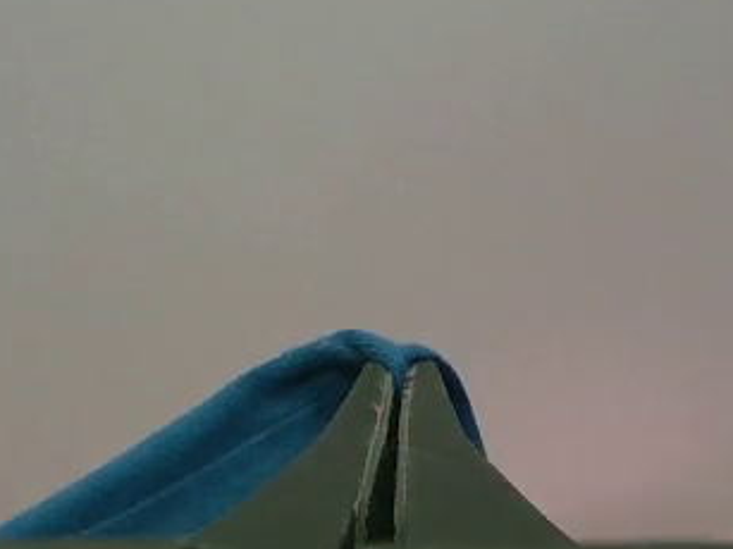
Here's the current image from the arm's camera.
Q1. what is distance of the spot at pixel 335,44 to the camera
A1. 0.554m

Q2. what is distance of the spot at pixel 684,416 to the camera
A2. 0.691m

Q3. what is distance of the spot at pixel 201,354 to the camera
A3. 0.654m

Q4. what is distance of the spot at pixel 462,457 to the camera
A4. 0.104m

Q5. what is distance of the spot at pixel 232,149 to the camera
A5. 0.585m

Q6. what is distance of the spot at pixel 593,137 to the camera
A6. 0.584m

